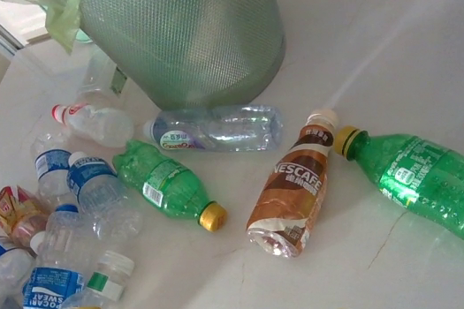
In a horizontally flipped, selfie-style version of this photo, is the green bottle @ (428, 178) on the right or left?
Left.

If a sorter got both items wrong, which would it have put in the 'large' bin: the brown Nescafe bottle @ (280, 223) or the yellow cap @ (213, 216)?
The yellow cap.

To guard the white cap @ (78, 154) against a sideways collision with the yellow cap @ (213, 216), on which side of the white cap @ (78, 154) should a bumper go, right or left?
Right.

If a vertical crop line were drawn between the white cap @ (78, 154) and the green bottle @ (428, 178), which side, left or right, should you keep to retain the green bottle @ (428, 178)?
Right.

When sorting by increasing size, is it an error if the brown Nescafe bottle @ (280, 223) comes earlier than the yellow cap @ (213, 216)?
Yes.

